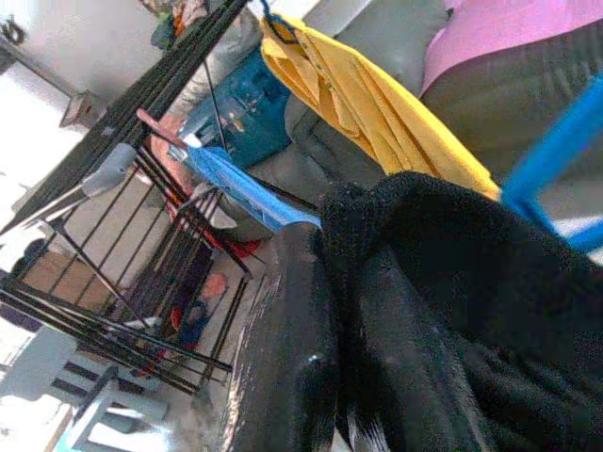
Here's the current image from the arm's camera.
Query: What's the distance from my viewpoint to pixel (414, 252)? Round it. Reply in plain English.
Result: 10 centimetres from the camera.
Query: Can you see a black garment? True or false?
Result: True.
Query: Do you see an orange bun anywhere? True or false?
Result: False.
Query: Estimate the distance from the camera to pixel (497, 295). Round it. Reply in plain English.
Result: The depth is 11 centimetres.
